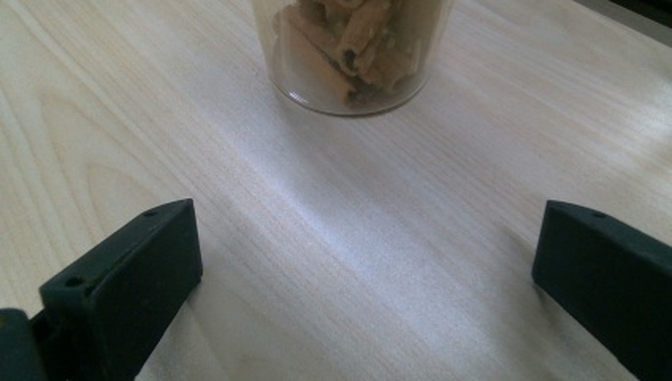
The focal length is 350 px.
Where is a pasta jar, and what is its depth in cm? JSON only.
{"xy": [349, 48], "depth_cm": 9.8}
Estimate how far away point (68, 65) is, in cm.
13.3
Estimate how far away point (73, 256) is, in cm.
9.8
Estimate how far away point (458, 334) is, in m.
0.089
